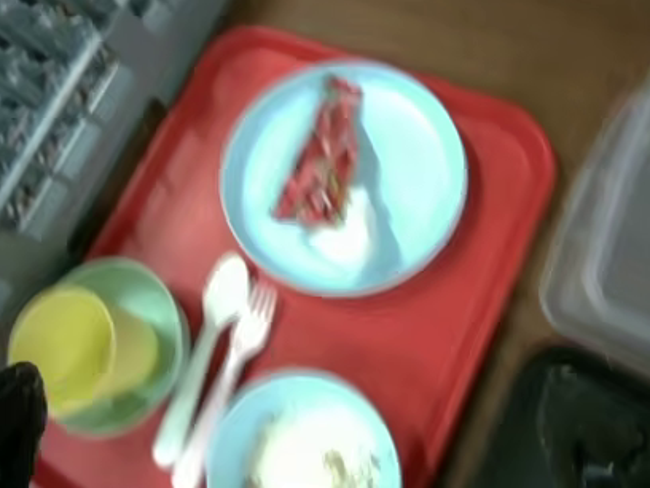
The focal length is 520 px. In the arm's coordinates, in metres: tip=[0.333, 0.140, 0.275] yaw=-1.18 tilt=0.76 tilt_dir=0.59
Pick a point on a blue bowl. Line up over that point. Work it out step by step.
Blue bowl: pixel (295, 401)
Going straight down, the gripper lands at: (368, 374)
Error right in the image ≈ -0.048 m
Error up in the image ≈ -0.017 m
Image right, in the arm's axes = (cos(yaw), sin(yaw)) = (cos(-1.18), sin(-1.18)) = (0.381, -0.925)
Image up, in the arm's axes = (-sin(yaw), cos(yaw)) = (0.925, 0.381)
Move = error right * image right + error up * image up = -0.048 * (0.381, -0.925) + (-0.017) * (0.925, 0.381) = (-0.034, 0.038) m
New position = tip + move = (0.333, 0.140) + (-0.034, 0.038) = (0.299, 0.178) m
Distance to move = sqrt((-0.034)^2 + 0.038^2) = 0.051 m
Already lined up (within 0.02 m)? 0.051 >= 0.02, so no
